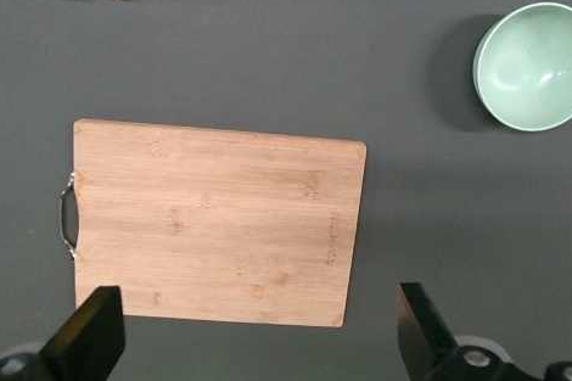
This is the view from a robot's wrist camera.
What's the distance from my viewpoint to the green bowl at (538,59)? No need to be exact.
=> About 54 cm.
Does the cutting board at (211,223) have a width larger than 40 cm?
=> No.
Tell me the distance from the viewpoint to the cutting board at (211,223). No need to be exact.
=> About 56 cm.
